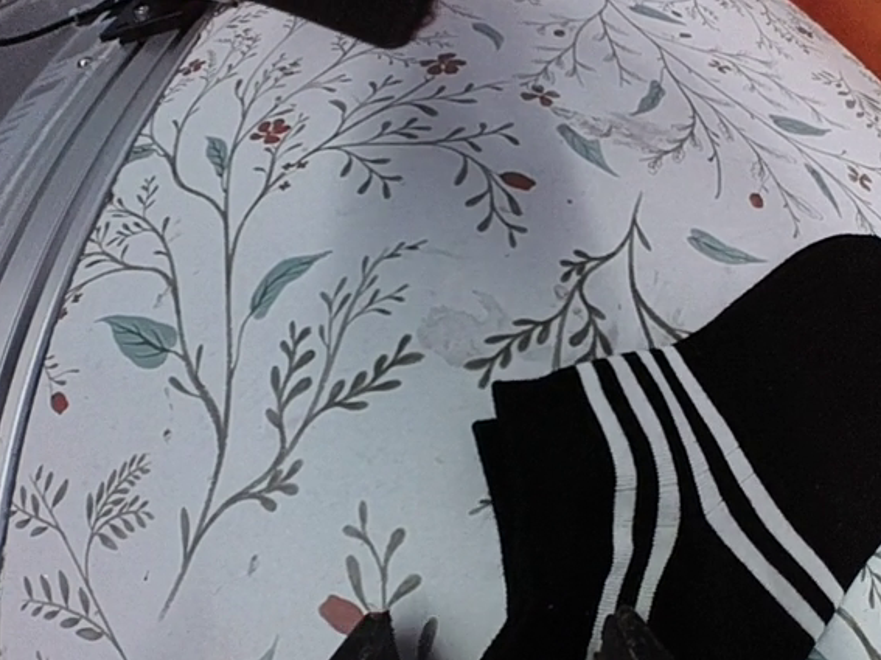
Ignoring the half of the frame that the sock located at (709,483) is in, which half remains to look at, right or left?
Left.
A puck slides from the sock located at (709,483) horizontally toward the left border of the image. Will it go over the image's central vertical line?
Yes.
